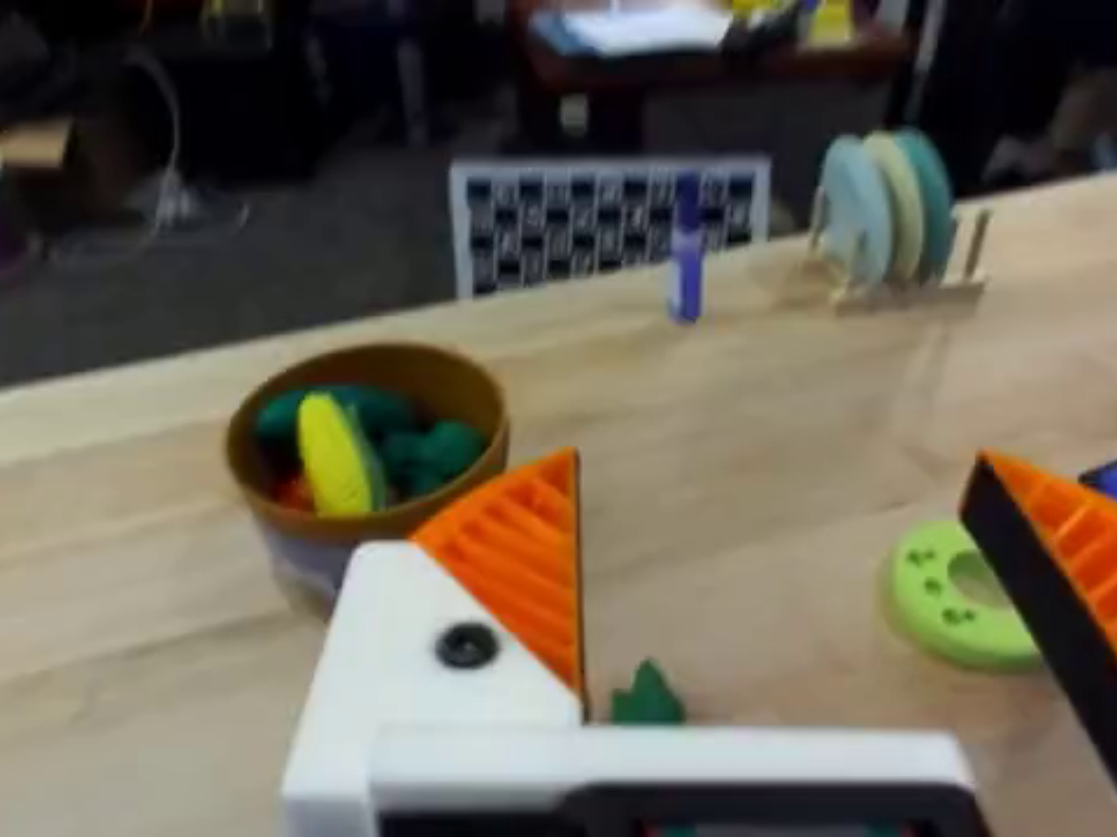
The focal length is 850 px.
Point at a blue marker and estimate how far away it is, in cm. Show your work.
Position in the image: (685, 282)
Edge pixels: (685, 173), (685, 322)
Span in pixels = 322 - 173 = 149 px
Real span ≈ 11.3 cm
Depth = focal length · real span / span in pixels = 850 · 11.3 / 149 = 64.5 cm
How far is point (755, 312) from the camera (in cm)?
66.7
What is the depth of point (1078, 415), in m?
0.561
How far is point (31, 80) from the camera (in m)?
2.794
